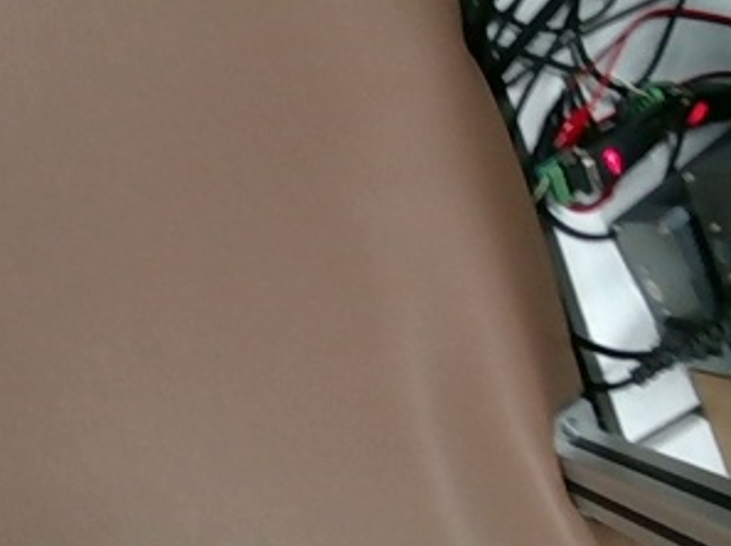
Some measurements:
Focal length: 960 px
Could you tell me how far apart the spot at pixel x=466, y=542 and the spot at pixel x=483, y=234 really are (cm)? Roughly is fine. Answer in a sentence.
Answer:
The vector from the spot at pixel x=466, y=542 to the spot at pixel x=483, y=234 has a length of 20 centimetres.
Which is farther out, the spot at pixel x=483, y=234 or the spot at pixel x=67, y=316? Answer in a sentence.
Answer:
From the camera's viewpoint, the farther of the spot at pixel x=483, y=234 and the spot at pixel x=67, y=316 is the spot at pixel x=483, y=234.
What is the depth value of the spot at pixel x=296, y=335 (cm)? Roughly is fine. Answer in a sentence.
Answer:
The distance between the lens and the spot at pixel x=296, y=335 is 56 centimetres.
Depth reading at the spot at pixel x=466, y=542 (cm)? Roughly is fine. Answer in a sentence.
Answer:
Relative to the camera, the spot at pixel x=466, y=542 sits at a depth of 61 centimetres.
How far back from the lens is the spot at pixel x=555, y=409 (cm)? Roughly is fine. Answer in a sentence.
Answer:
The distance between the lens and the spot at pixel x=555, y=409 is 64 centimetres.
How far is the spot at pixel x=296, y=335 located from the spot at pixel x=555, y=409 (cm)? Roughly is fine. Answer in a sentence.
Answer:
The straight-line distance between the spot at pixel x=296, y=335 and the spot at pixel x=555, y=409 is 19 centimetres.
